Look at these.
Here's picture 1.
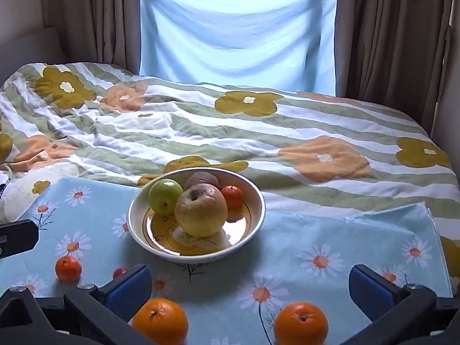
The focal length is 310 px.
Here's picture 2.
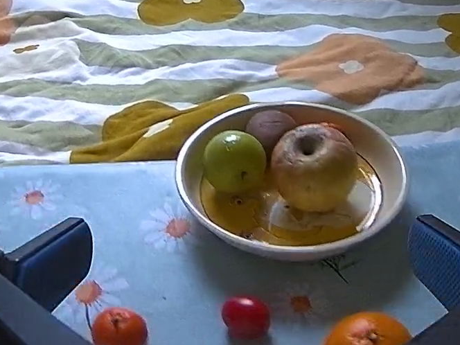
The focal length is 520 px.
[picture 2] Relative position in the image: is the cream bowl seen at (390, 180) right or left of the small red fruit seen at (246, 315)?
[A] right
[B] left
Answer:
[A]
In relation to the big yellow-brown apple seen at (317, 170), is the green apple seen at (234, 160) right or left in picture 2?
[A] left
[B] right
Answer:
[A]
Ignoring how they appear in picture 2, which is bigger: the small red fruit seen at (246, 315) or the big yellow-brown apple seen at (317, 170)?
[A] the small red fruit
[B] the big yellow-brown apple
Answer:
[B]
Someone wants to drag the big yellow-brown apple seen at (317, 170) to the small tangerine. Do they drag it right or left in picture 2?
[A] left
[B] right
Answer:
[A]
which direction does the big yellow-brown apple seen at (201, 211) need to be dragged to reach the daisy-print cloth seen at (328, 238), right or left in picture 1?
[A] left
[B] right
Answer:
[B]
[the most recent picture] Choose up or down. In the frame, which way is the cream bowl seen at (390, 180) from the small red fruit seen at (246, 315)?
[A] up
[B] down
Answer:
[A]
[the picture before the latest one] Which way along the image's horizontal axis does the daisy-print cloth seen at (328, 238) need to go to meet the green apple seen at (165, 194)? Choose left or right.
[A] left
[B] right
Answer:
[A]
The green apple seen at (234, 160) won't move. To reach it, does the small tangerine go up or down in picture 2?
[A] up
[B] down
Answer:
[A]
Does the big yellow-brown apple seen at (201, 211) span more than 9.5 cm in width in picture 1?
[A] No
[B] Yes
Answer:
[A]
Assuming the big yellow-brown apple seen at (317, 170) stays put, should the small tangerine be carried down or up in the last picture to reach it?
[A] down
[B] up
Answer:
[B]
